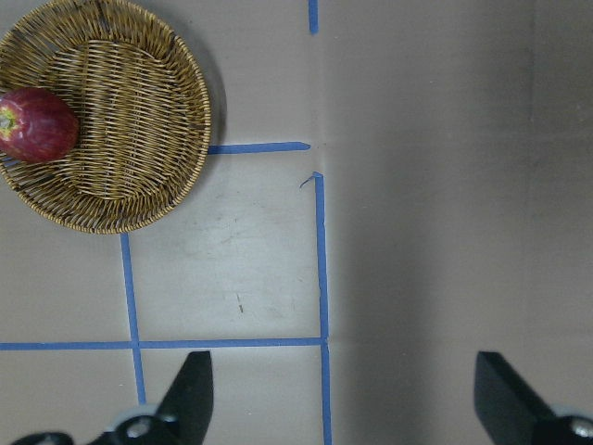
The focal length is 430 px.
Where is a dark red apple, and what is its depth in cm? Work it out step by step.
Location: (38, 122)
Endpoints: (39, 88), (39, 161)
Apparent size = 161 - 88 = 73 px
Actual size: about 7.6 cm
Depth = focal length * actual size / apparent size = 430 * 7.6 / 73 = 44.8 cm
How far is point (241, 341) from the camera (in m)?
0.535
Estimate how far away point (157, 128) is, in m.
0.488
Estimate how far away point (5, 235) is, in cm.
52.5
